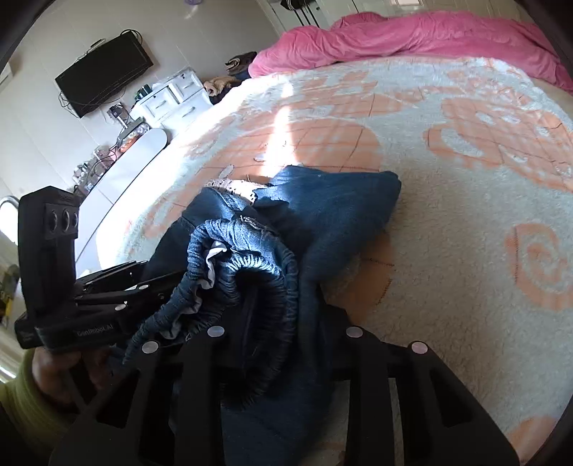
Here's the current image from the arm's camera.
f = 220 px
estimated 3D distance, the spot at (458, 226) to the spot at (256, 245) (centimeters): 12.1
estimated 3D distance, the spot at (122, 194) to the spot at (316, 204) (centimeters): 144.4
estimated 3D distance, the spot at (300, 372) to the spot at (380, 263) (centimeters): 7.4
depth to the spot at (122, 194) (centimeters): 109.7
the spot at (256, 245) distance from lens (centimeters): 10.5
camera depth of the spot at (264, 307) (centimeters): 10.1
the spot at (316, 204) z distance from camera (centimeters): 13.5
